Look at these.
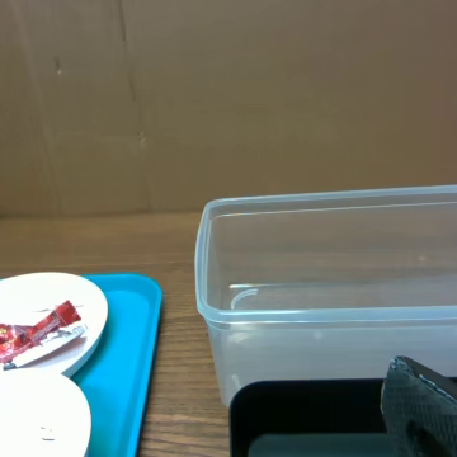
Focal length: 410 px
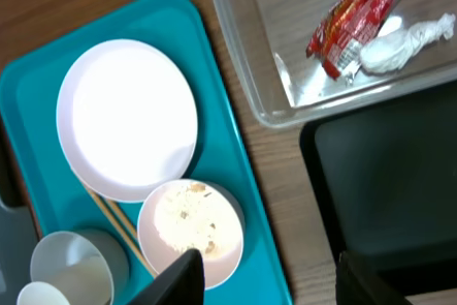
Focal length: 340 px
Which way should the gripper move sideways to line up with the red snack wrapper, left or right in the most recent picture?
right

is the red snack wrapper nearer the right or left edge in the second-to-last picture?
left

